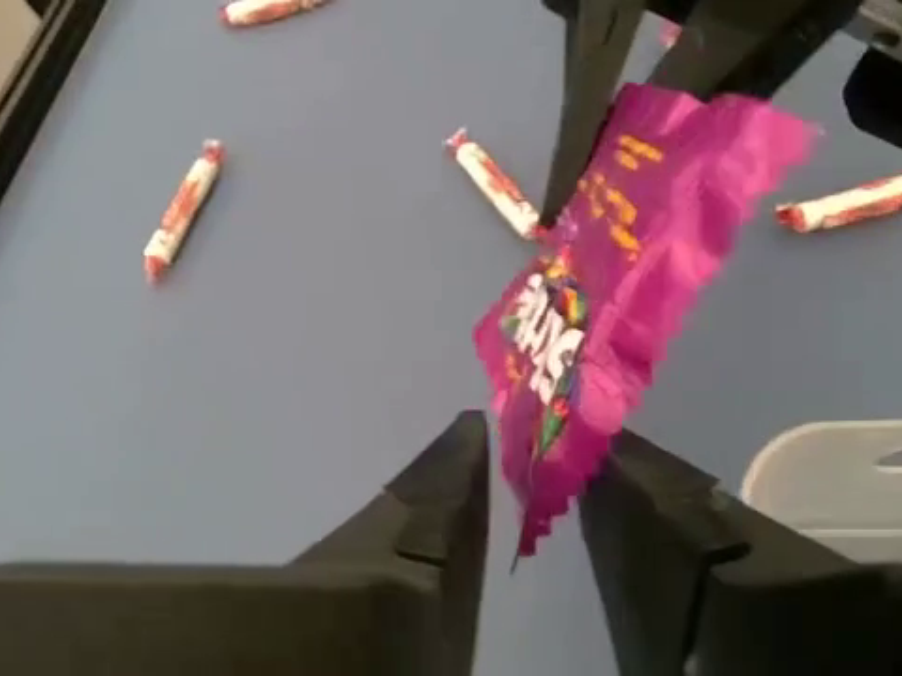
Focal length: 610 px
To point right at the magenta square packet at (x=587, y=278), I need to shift 0.007 metres right and 0.032 metres up.
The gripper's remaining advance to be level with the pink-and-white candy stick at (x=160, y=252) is 0.206 metres.
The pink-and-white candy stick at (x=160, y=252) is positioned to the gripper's left.
